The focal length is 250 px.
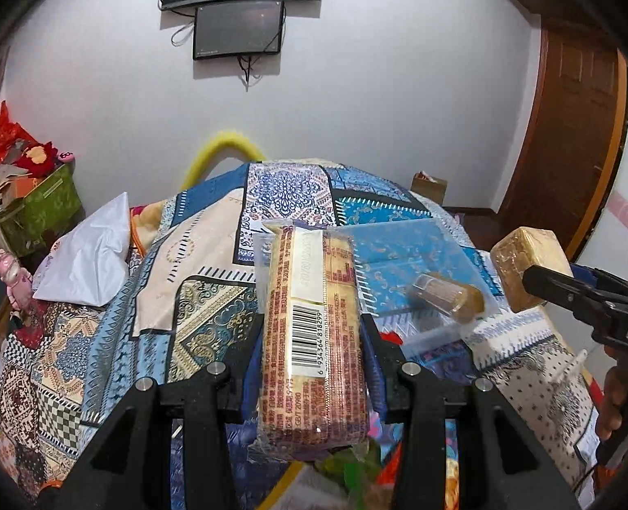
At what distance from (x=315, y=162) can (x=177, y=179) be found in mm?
943

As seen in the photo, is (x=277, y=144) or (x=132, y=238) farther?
(x=277, y=144)

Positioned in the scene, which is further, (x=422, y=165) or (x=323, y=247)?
(x=422, y=165)

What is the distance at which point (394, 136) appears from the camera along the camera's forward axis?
4.241ft

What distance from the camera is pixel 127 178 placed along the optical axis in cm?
106.3

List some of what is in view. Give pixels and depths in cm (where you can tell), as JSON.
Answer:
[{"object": "block", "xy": [524, 264], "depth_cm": 12.1}, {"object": "green bin", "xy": [41, 206]}, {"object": "round biscuit pack", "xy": [449, 298], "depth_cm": 22.0}, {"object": "patchwork bedspread", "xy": [111, 320], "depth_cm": 29.2}, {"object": "long biscuit packet", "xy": [311, 279], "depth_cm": 11.4}, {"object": "clear plastic box", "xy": [417, 247]}]

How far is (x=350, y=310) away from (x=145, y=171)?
1.424 metres

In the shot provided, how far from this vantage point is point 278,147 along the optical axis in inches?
47.77

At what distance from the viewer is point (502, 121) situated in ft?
4.235

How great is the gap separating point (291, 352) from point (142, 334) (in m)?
0.270

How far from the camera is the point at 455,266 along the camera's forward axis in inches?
11.67

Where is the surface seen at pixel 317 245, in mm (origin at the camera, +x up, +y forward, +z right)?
(5, 127, 2)

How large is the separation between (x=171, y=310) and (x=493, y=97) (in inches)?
81.01

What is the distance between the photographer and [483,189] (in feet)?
5.573

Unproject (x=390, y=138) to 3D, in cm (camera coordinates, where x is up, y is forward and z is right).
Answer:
(67.6, 129.7, 44.3)

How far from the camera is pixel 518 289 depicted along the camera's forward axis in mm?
124

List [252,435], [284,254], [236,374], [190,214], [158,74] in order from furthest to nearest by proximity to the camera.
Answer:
1. [158,74]
2. [190,214]
3. [252,435]
4. [284,254]
5. [236,374]

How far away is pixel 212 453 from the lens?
42 mm
